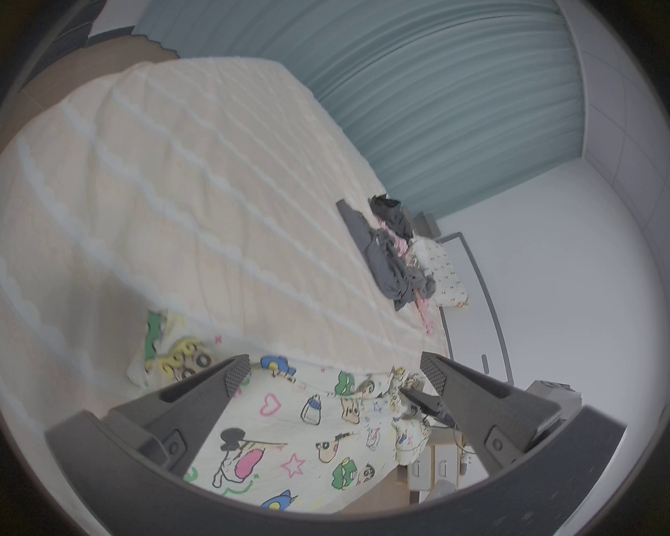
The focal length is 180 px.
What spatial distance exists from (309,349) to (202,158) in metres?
0.28

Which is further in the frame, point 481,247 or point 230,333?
point 481,247

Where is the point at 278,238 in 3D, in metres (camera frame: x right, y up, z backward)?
(-0.077, 0.041, -0.246)

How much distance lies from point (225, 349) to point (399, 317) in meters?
0.49

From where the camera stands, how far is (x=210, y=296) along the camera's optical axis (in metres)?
0.15

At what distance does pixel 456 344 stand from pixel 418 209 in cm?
137.9

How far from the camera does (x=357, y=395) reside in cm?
22.6

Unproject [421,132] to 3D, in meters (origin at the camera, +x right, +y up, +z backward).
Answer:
(0.678, 1.047, -1.108)

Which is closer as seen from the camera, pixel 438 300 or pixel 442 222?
pixel 438 300

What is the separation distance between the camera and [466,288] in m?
1.35

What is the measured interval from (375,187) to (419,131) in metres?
0.76

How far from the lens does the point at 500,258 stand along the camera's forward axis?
1.25 metres

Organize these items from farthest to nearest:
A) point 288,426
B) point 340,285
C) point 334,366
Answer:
point 340,285
point 334,366
point 288,426

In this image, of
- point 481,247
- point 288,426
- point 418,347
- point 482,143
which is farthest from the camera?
point 481,247

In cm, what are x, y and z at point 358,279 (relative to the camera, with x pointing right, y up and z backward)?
(5.3, -2.4, -39.3)

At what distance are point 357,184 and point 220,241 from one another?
1.973 ft

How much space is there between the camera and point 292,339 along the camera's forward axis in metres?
0.21

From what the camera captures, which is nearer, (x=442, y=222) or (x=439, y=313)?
(x=439, y=313)

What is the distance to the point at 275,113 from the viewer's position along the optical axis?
36.4 centimetres

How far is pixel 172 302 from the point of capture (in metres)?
0.12

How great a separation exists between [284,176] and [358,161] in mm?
724

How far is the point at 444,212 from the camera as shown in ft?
5.93

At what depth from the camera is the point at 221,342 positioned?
0.14 metres
